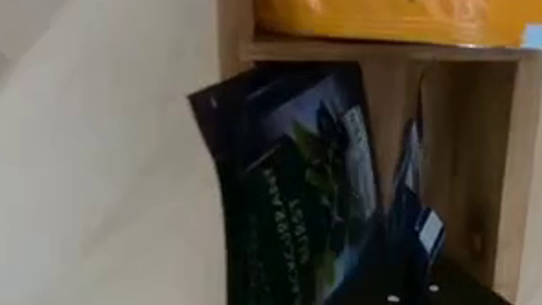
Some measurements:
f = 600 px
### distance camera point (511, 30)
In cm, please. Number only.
10.6

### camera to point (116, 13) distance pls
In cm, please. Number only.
17.6

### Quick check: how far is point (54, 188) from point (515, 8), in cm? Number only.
14.5

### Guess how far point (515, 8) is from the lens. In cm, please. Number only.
10.4

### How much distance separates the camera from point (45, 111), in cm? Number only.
18.4

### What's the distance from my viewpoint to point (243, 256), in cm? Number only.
11.9

